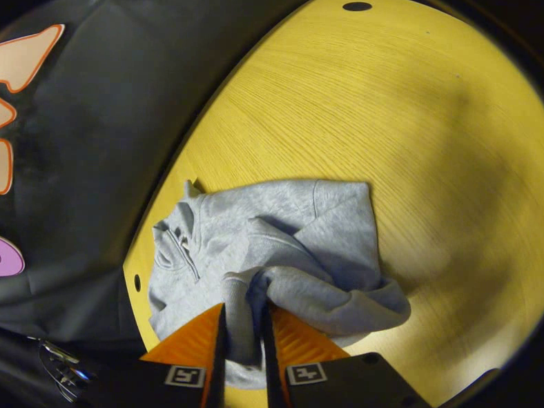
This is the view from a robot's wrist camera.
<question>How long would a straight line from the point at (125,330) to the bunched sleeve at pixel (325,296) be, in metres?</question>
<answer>0.938</answer>
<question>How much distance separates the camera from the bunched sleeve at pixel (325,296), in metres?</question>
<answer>0.117</answer>
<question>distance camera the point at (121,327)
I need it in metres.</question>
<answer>0.590</answer>
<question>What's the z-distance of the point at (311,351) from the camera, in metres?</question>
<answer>0.076</answer>
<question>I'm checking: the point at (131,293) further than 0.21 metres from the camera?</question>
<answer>yep</answer>
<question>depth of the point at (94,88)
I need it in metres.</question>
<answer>0.186</answer>
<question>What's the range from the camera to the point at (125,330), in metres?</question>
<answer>0.610</answer>
